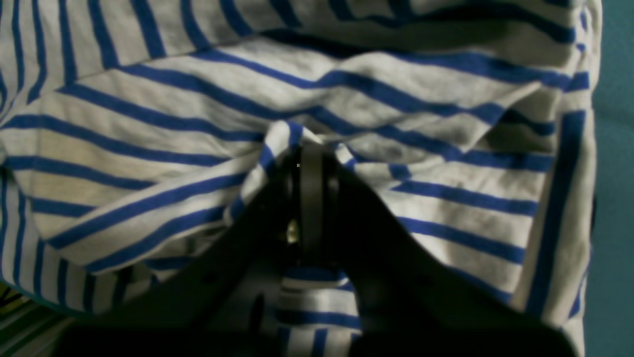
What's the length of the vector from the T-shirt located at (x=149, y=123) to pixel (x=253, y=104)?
4.7 centimetres
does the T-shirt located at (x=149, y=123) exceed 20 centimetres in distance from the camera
no
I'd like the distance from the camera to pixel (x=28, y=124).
12.0 centimetres
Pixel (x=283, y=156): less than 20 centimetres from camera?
yes
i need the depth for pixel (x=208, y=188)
10.6 centimetres
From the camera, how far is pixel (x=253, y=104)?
10.8 centimetres
